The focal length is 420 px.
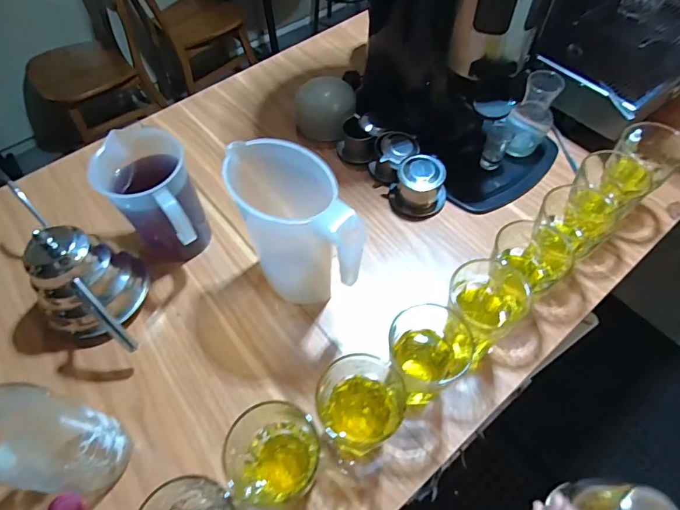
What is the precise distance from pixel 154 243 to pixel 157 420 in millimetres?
253

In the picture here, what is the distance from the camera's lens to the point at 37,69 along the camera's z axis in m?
1.77

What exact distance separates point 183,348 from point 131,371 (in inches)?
2.84

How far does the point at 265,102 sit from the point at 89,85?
5.253 feet

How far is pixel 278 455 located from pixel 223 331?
0.18m

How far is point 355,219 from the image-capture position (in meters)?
0.43

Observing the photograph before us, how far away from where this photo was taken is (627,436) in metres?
1.43

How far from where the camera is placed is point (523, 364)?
0.55 m

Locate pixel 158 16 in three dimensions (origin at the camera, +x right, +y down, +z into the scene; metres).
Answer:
(-0.826, -1.087, 1.914)

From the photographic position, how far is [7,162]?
2.17 m

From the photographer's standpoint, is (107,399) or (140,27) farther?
(140,27)

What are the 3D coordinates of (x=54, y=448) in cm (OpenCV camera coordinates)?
(-32.3, 21.9, 47.5)

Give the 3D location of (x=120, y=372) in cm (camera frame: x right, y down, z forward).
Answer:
(-29.4, 15.7, 56.3)

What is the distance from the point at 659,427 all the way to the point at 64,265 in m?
1.81

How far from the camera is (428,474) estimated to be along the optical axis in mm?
483

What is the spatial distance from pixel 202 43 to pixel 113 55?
1.461 feet

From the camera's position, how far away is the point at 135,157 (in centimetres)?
57.0

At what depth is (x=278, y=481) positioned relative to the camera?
47.0 centimetres

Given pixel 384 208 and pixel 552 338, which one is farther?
pixel 384 208

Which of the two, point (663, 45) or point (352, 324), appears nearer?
point (352, 324)

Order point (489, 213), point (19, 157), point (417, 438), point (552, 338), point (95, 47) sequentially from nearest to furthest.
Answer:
point (417, 438)
point (552, 338)
point (489, 213)
point (95, 47)
point (19, 157)

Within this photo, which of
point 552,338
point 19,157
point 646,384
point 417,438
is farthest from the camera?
point 19,157

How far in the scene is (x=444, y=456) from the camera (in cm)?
49.1
